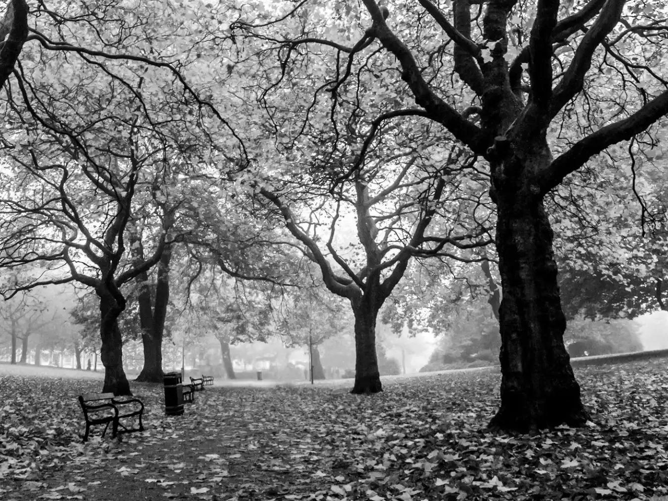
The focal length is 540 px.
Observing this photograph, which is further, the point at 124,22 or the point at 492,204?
the point at 492,204

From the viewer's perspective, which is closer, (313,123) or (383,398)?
(313,123)

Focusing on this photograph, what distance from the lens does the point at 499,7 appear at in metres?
9.53

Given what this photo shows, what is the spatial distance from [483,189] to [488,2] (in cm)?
632

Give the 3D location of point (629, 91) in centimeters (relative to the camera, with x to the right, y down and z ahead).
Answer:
(792, -428, 1523)

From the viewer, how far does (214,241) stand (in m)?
21.6

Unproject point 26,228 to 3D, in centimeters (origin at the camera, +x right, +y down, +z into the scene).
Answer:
(-1101, -79, 1844)

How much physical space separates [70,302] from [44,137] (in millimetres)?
54274

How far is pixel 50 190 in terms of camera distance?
21239mm

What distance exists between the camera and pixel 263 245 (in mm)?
22793

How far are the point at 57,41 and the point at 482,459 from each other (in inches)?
572

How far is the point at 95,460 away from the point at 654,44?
12107 mm

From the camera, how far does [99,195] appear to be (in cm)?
1999

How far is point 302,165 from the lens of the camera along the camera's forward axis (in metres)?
13.1

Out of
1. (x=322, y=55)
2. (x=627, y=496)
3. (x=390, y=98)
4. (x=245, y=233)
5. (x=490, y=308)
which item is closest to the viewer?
(x=627, y=496)

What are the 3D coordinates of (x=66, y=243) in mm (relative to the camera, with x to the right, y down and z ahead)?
(-10126, -273, 19616)

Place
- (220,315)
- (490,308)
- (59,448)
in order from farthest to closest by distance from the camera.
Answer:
(490,308), (220,315), (59,448)

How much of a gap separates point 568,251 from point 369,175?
296 inches

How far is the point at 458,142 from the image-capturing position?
42.3 ft

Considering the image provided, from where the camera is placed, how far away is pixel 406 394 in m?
17.9

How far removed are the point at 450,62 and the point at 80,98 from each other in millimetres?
10259

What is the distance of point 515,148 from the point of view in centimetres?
864
